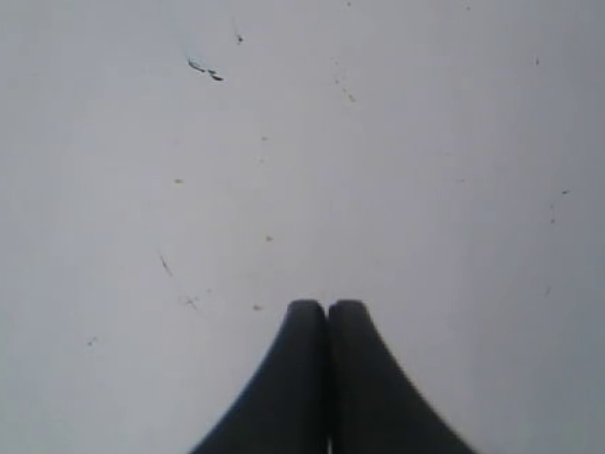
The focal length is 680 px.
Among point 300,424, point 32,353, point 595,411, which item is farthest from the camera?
point 32,353

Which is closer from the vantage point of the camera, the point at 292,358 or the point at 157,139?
the point at 292,358

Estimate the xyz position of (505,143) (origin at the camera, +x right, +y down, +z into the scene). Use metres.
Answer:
(0.068, -0.028, 0.227)

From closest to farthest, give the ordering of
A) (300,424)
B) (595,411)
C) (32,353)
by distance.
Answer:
(300,424) < (595,411) < (32,353)

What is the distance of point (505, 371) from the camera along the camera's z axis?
0.733 ft

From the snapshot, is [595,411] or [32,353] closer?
[595,411]

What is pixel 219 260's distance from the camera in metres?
0.235

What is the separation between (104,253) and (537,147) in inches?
5.97

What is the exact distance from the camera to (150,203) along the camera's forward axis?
239 mm

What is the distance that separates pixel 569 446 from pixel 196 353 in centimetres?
12.2

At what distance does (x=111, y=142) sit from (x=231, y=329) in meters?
0.078

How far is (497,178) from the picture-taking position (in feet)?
0.745

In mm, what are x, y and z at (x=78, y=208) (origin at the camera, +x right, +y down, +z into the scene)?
(-78, -7, 241)

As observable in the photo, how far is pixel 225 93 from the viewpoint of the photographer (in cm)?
23.9

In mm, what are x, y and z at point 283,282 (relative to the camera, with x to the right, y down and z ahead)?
(-6, 19, 232)

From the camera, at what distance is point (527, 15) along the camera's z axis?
0.752 feet

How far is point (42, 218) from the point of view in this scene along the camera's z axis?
24.2 cm

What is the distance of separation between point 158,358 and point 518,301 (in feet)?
0.395

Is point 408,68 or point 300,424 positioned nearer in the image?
point 300,424

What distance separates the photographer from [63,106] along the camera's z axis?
24.4cm

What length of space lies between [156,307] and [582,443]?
14.4cm

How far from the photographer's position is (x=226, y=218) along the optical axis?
236 mm

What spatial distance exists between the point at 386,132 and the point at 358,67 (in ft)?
0.083
